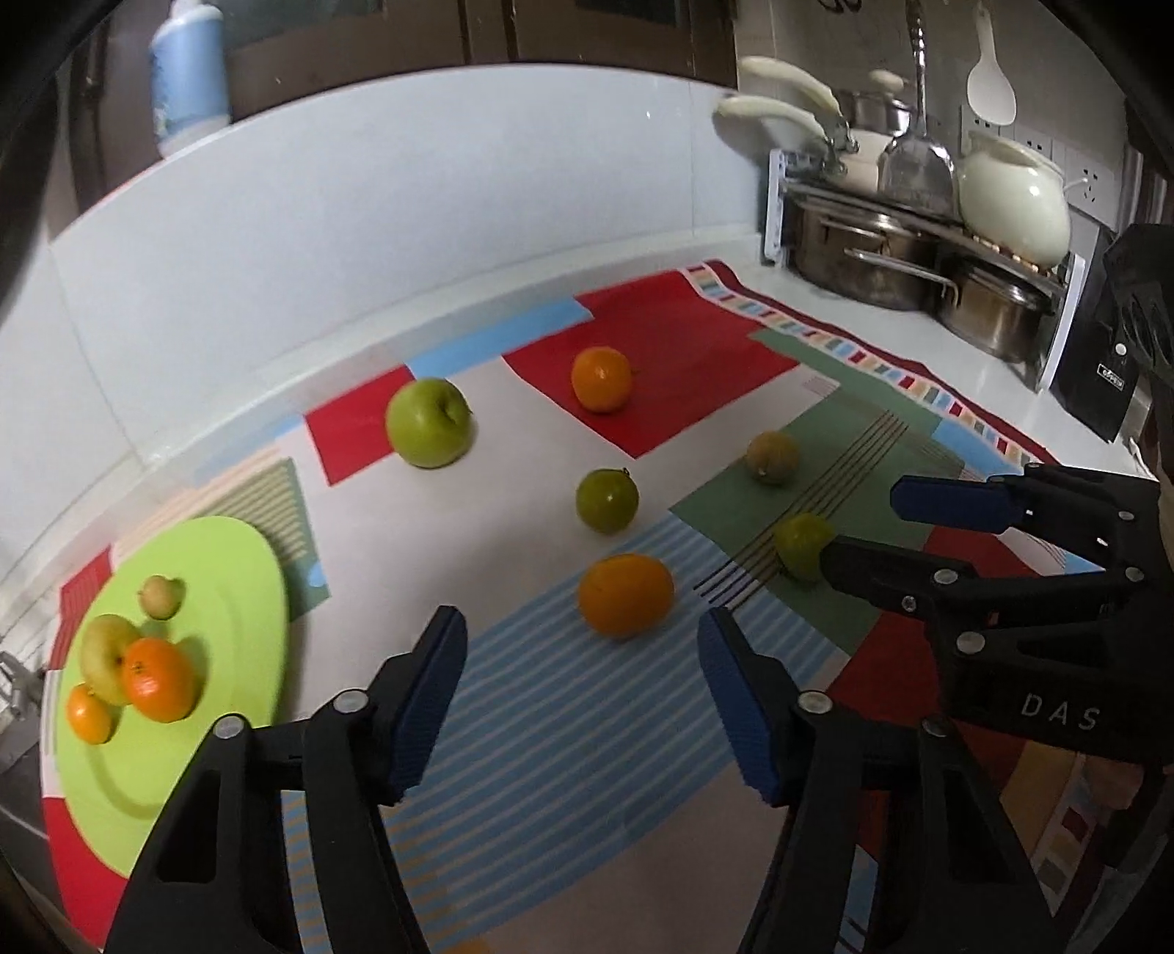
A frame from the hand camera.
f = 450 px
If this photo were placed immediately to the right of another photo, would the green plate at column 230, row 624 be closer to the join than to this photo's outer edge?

Yes.

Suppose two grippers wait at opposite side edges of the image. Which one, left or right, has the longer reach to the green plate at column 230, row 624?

Right.

